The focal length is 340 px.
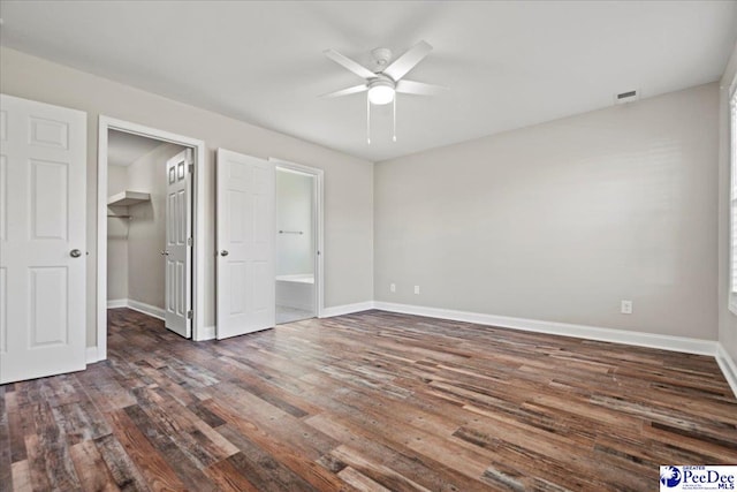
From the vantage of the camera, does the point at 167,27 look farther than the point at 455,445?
Yes

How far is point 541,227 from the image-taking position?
161 inches

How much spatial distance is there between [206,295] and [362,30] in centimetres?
301

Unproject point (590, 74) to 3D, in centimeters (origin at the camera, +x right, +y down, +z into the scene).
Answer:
(191, -147, 294)

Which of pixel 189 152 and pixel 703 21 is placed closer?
pixel 703 21

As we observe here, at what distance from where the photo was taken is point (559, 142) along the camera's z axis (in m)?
3.94

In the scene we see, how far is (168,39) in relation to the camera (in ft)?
8.12

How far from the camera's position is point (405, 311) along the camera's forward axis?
536 cm

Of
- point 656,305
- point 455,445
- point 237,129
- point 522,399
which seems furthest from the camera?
point 237,129

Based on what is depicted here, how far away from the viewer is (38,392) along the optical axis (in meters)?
2.30

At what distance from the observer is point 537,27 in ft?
7.63

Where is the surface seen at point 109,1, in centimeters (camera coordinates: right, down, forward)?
(-158, -150, 209)

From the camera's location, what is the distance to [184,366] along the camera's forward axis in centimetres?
279

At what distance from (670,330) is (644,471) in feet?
8.21

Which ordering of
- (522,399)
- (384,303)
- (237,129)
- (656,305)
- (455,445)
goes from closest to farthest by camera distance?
1. (455,445)
2. (522,399)
3. (656,305)
4. (237,129)
5. (384,303)

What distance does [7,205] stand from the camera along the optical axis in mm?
2480

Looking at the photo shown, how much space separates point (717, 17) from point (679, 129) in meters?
1.28

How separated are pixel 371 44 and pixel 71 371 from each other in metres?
3.40

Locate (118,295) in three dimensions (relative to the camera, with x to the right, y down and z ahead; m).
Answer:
(-4.30, 0.85, 5.87)

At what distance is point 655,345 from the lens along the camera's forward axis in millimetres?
3322

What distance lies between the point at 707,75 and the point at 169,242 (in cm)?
573

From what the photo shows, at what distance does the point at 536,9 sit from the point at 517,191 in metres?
2.40
